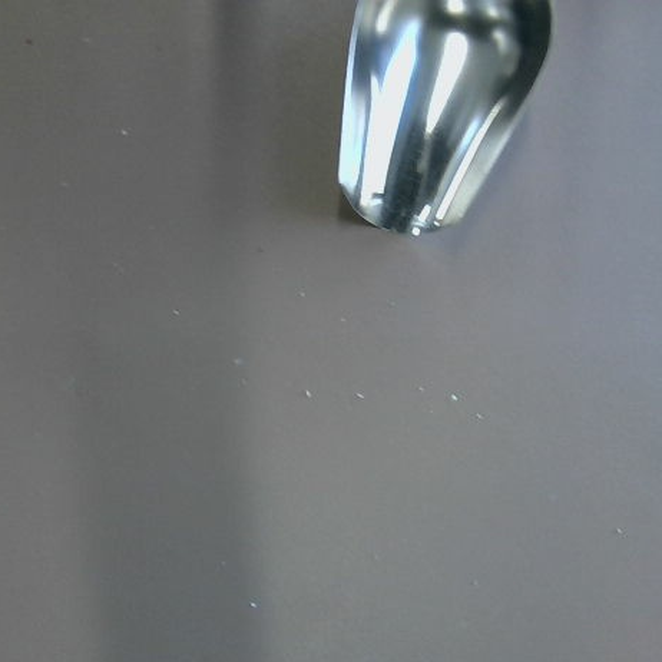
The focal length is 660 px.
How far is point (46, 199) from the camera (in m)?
0.36
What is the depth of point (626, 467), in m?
0.37
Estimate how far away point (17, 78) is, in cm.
35.4
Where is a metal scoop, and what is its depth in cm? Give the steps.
Pixel: (443, 72)
Endpoints: (344, 105), (516, 120)
Size in pixels = sqrt((516 - 344)^2 + (120 - 105)^2) = 173 px
Real size: about 8.9 cm
Depth = focal length * real size / size in pixels = 660 * 8.9 / 173 = 34.0 cm
